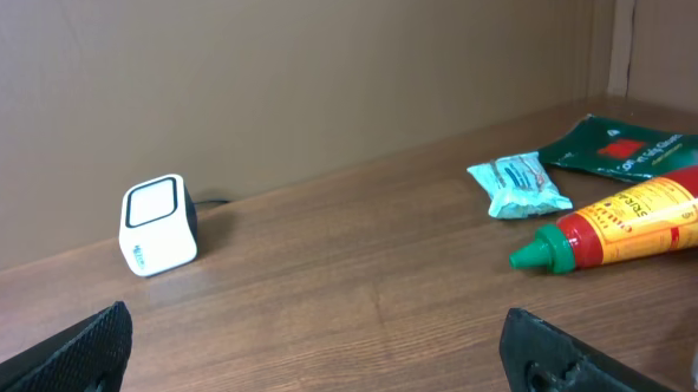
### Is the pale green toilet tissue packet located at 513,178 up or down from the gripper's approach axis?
The gripper should go down.

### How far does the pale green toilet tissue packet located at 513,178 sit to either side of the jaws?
0.210 meters right, more or less.

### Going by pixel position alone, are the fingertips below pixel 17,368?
No.

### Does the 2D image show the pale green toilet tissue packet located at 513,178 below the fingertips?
No.

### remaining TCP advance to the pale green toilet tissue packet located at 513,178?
Approx. 0.307 meters.

